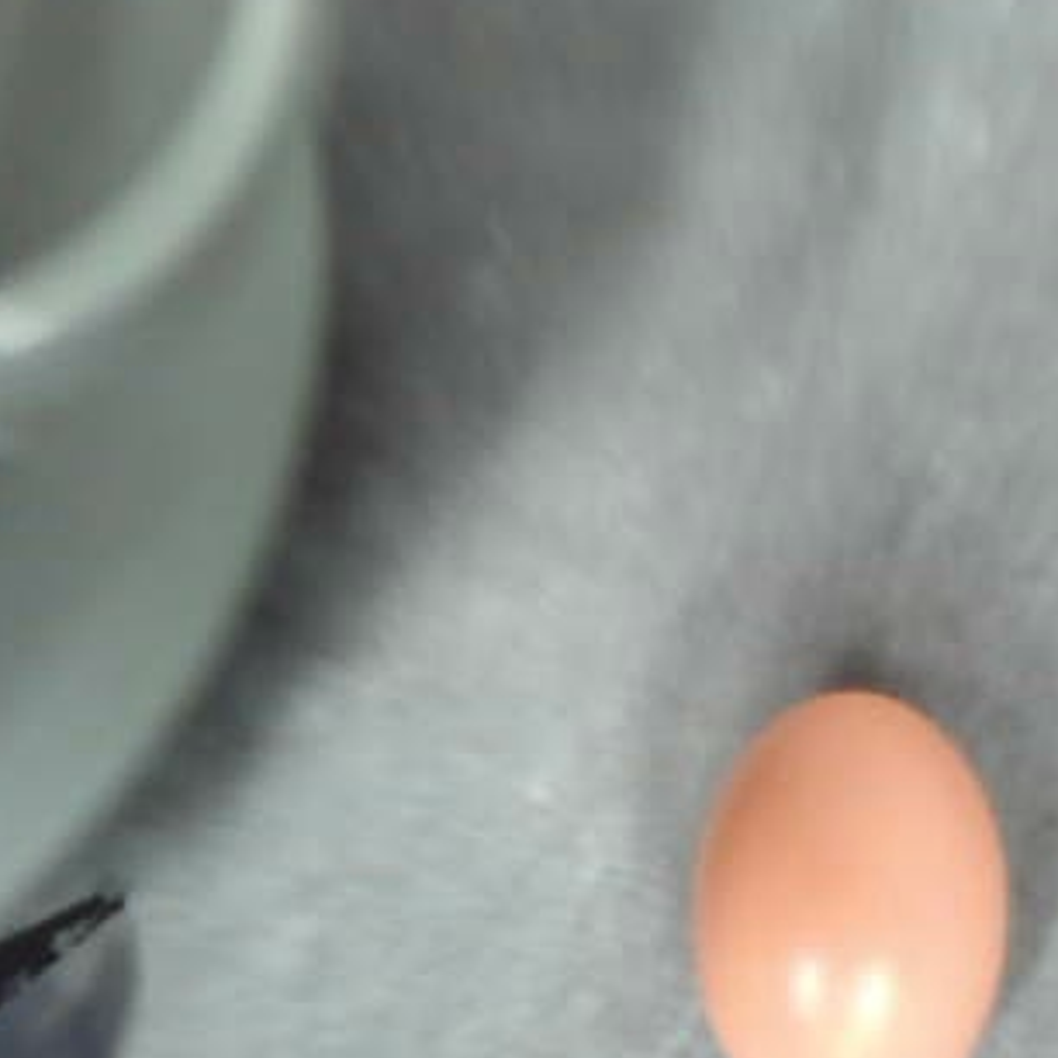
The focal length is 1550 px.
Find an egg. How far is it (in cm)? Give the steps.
Pixel: (852, 876)
Endpoints: (696, 914), (1004, 914)
Apparent span = 1004 - 696 = 308 px
Physical span ≈ 4.1 cm
Depth = focal length * physical span / apparent span = 1550 * 4.1 / 308 = 20.6 cm
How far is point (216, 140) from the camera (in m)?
0.136
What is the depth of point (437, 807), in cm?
24.3
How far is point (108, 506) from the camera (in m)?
0.183
